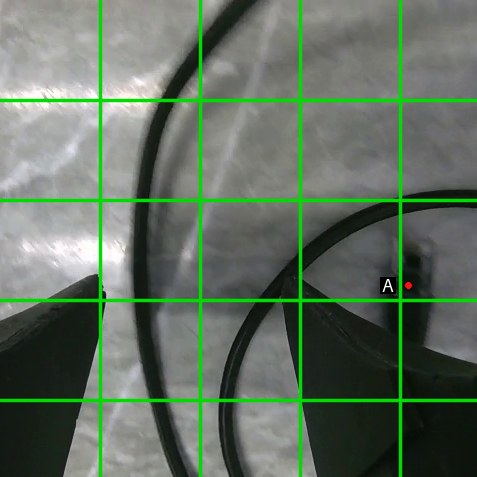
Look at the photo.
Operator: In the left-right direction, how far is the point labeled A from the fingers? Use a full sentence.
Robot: The left/right displacement of the point labeled A relative to the tool tip is 80 mm right.
